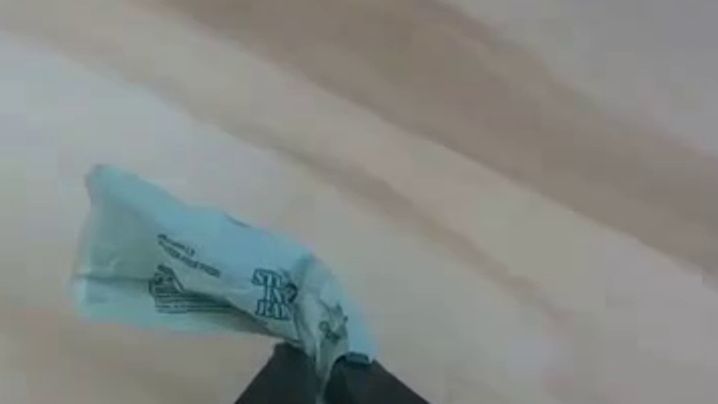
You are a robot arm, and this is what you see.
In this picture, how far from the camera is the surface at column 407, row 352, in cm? Around 15.7 cm.
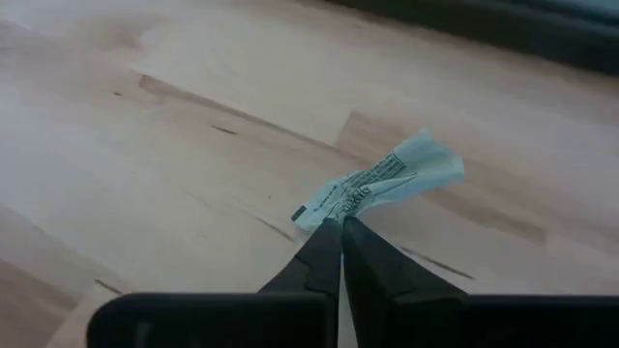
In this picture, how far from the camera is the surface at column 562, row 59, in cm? Around 15.6 cm.
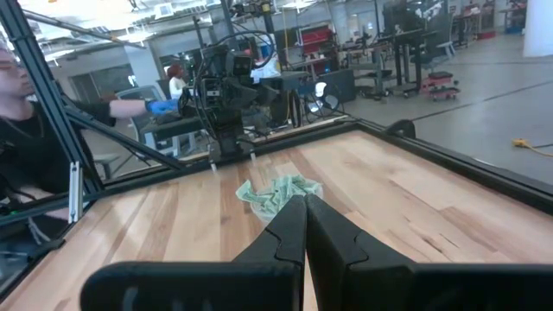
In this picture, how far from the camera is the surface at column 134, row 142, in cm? Around 69.7 cm.
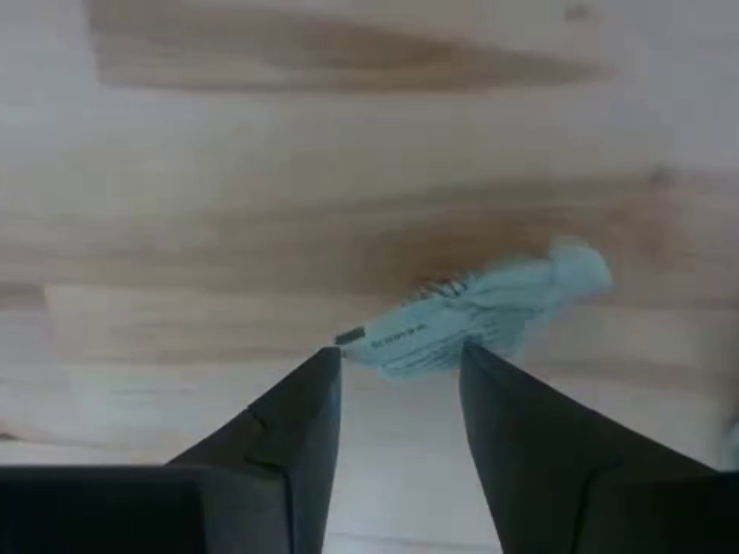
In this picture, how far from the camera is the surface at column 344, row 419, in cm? Around 13.1 cm.
